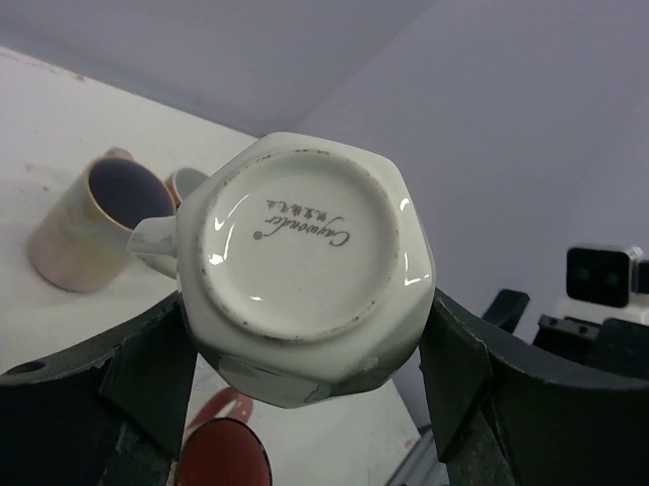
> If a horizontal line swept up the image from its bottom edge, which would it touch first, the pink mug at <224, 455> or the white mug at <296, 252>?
the pink mug
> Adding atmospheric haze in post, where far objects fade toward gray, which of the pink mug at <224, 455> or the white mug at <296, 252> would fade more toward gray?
the pink mug
